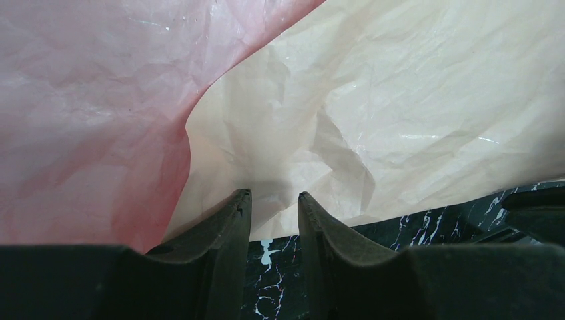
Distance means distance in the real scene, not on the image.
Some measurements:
Point (x=330, y=22) is how far from point (x=305, y=56)? Tell me briefly. -> Point (x=305, y=56) and point (x=330, y=22) sit about 2.0cm from each other.
Work out how far point (x=172, y=65) is from the camera's viewpoint. Tell me briefly. -> The z-distance from the camera to point (x=172, y=65) is 10.7cm.
Which object, point (x=49, y=93) or point (x=305, y=56), has more distance to the camera? Use a full sentence. -> Of point (x=49, y=93) and point (x=305, y=56), the more remote from the camera is point (x=305, y=56).
does point (x=176, y=216) sit further than 30cm away from the lens -> no
farther from camera: point (x=224, y=111) or point (x=300, y=255)? Use a full sentence. -> Of the two, point (x=224, y=111) and point (x=300, y=255), the farther is point (x=300, y=255).
How far do you reckon point (x=172, y=65) is from point (x=49, y=93)? Use a full sentence. -> A straight line from point (x=172, y=65) to point (x=49, y=93) would be 4.1cm long.
Quick one: depth of point (x=330, y=22)? Tell me briefly. -> The camera sees point (x=330, y=22) at a depth of 13.1cm.
